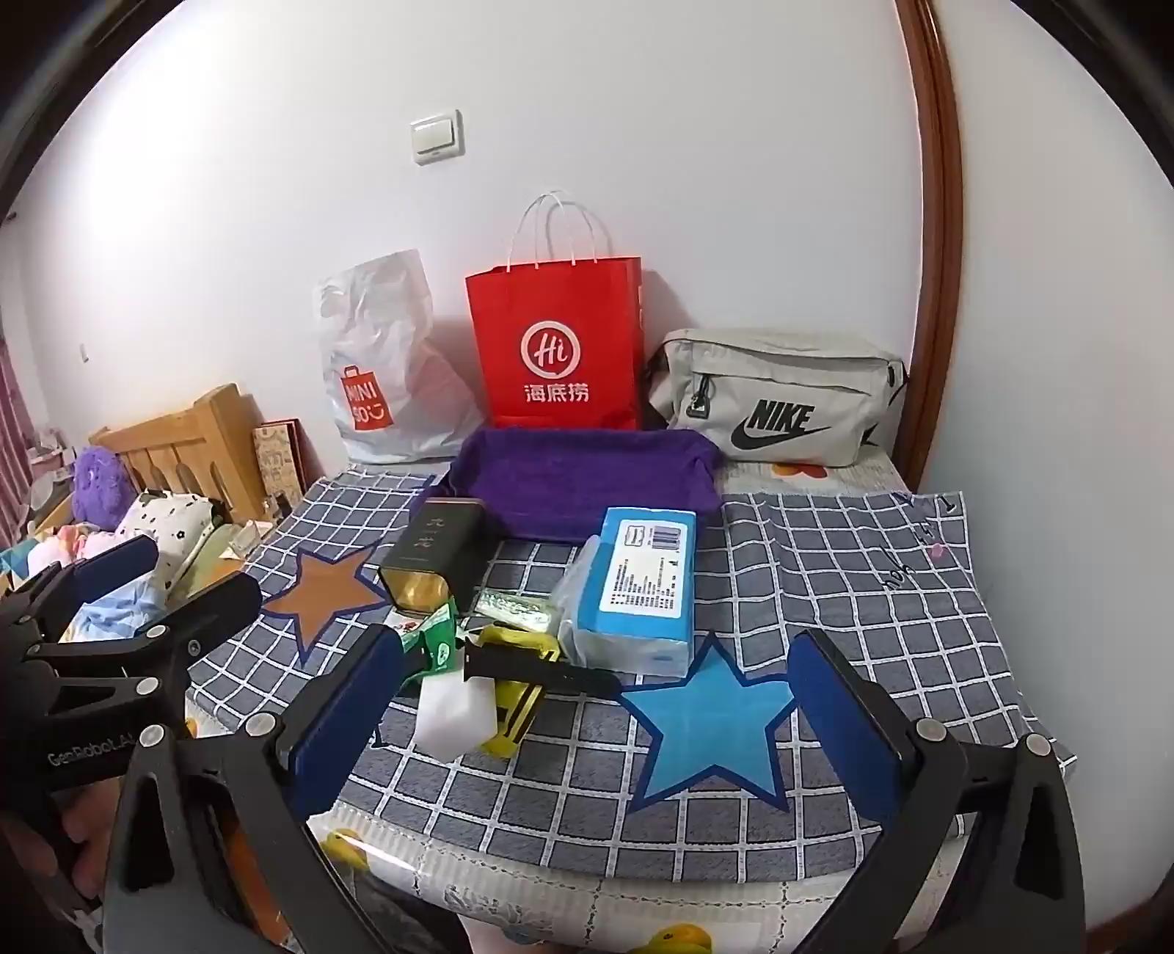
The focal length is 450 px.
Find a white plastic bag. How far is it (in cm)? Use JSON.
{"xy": [401, 405], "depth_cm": 59.2}
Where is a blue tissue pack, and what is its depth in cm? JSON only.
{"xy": [633, 621], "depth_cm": 33.6}
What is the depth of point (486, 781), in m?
0.280
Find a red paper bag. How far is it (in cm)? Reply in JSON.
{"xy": [560, 329], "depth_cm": 58.3}
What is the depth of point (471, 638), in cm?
32.2
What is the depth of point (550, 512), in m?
0.545
